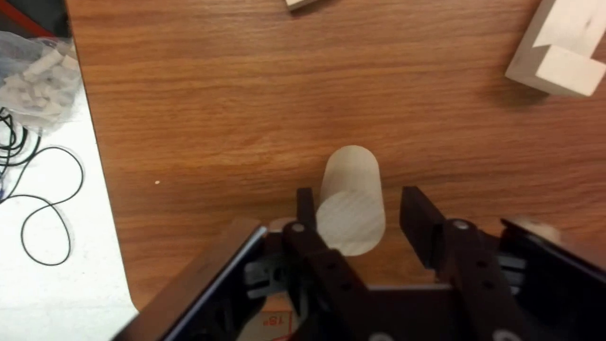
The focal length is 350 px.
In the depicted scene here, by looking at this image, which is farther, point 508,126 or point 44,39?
point 44,39

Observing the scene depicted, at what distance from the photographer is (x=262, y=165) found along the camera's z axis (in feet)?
0.73

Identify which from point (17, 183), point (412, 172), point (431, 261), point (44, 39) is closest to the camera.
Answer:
point (431, 261)

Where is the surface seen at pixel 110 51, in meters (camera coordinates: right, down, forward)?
(-0.115, -0.071, 0.206)

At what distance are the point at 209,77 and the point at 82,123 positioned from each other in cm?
94.4

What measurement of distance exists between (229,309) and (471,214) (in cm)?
18.0

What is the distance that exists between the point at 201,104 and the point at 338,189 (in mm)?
106

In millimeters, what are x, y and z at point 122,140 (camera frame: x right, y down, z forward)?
(-115, -20, 221)

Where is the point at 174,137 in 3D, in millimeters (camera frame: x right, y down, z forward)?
(-82, -22, 219)

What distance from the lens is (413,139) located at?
0.698ft

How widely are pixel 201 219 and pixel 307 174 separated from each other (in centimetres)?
7.9

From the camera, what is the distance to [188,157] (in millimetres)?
223

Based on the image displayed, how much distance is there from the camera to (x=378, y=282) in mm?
240

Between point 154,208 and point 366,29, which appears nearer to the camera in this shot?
point 366,29

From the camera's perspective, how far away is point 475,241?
116 millimetres

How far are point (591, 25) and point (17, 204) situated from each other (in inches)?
52.15

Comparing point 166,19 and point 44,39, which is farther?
point 44,39

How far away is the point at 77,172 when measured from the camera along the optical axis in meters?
1.00

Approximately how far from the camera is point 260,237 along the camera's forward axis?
0.386ft

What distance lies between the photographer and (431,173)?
21.8cm

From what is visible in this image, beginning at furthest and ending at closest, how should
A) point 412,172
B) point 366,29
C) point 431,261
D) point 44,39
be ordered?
point 44,39, point 412,172, point 366,29, point 431,261

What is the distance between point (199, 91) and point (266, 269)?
0.443 feet

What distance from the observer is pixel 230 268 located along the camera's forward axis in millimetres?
101
